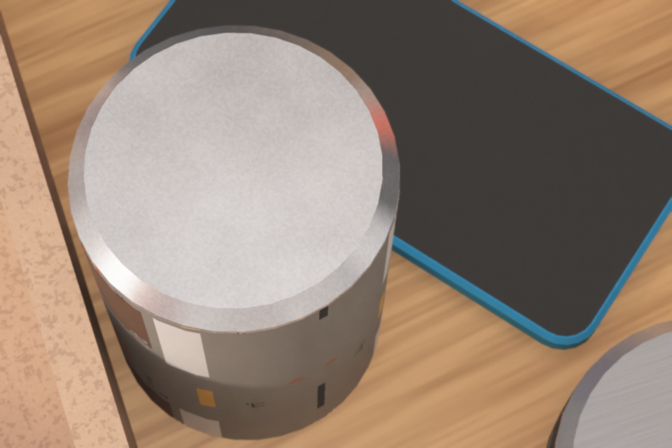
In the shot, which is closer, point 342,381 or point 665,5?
point 342,381

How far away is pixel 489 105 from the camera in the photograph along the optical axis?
1.571 ft

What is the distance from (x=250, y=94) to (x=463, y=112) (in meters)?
0.125

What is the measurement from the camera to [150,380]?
0.423 m

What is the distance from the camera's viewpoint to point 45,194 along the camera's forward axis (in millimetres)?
395

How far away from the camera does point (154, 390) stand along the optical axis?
432mm

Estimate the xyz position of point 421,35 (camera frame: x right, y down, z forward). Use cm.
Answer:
(2.6, -5.6, 48.7)

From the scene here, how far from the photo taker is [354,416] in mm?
454

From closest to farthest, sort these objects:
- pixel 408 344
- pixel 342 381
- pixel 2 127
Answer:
pixel 2 127, pixel 342 381, pixel 408 344

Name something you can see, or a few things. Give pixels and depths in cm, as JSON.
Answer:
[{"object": "can", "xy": [239, 225], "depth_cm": 35.6}]

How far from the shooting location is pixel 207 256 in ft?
1.158

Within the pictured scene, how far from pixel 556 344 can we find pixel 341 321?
10.2 cm

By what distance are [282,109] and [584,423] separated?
0.120 metres

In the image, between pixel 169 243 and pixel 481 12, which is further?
pixel 481 12

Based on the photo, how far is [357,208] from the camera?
357mm

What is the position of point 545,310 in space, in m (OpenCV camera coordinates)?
(0.059, 0.024, 0.457)

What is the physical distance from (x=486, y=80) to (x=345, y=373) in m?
0.109

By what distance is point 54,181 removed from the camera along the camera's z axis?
1.559ft
